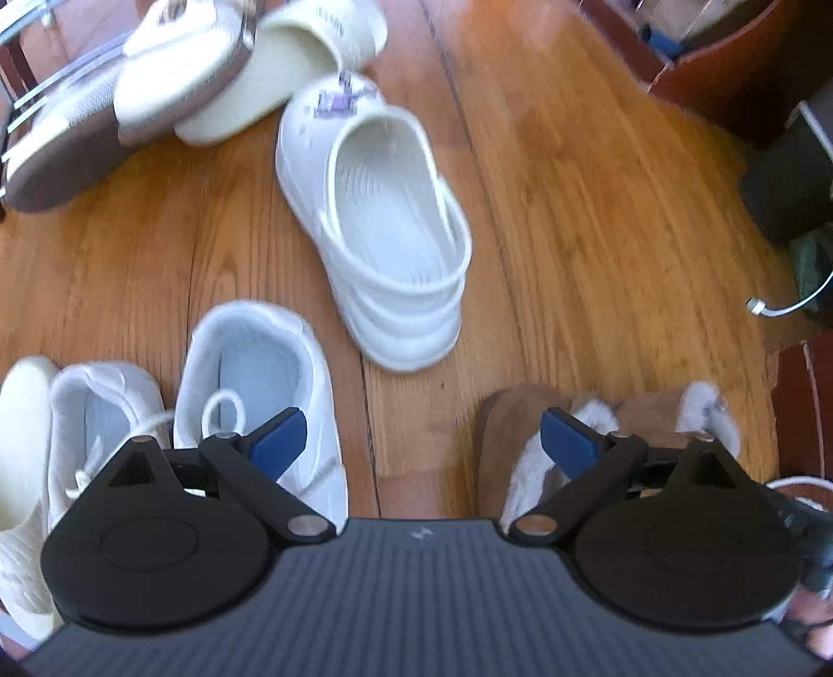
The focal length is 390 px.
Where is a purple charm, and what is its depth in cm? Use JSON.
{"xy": [338, 101], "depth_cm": 27.2}
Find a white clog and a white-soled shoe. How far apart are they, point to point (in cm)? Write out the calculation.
White clog: at (375, 229), depth ≈ 26.1 cm
White-soled shoe: at (182, 78), depth ≈ 17.2 cm
Offset in the image plane ≈ 14.9 cm
Depth offset = 26.1 - 17.2 = 8.9 cm
Total distance = √(offset in the image plane² + depth offset²) = √(14.9² + 8.9²) = 17.4 cm
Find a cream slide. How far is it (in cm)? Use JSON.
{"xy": [291, 67], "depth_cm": 29.7}
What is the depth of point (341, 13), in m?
0.302
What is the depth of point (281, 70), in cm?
29.1
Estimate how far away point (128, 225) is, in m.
0.280
